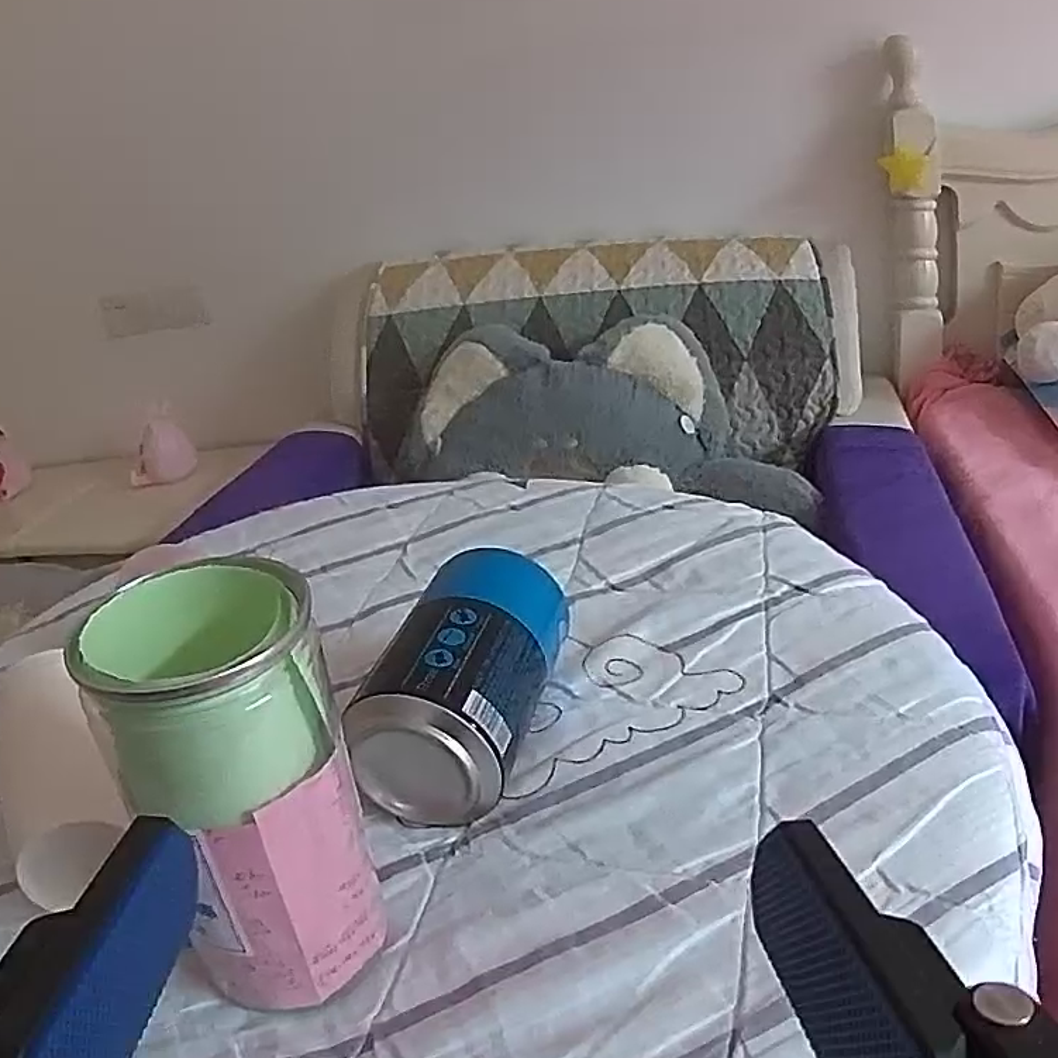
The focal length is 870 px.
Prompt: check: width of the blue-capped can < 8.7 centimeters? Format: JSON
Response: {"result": true}

